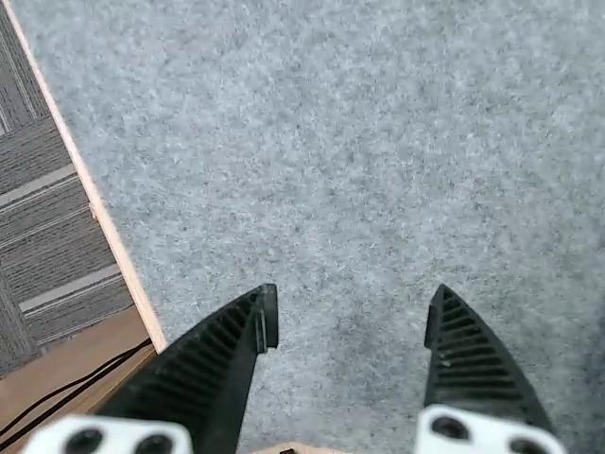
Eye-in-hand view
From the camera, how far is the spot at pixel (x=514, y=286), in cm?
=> 17.4 cm
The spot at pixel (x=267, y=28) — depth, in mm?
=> 167 mm
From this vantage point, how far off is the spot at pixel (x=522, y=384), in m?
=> 0.088 m
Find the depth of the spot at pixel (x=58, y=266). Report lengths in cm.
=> 94.1 cm
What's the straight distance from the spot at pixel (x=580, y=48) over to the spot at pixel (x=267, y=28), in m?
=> 0.119 m
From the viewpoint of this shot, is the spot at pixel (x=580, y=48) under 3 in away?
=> no
